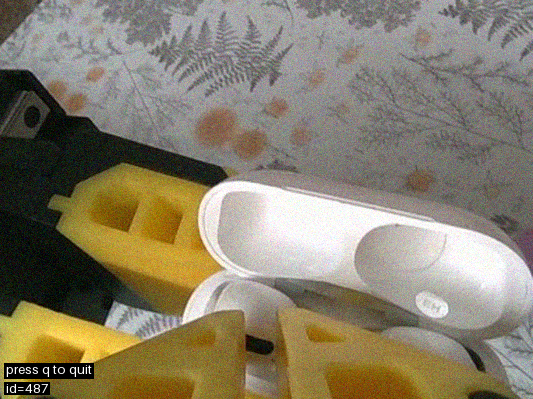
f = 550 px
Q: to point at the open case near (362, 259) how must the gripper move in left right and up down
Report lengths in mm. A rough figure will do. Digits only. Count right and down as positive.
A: (18, -9)
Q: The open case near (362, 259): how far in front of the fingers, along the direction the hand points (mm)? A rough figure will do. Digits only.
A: 8
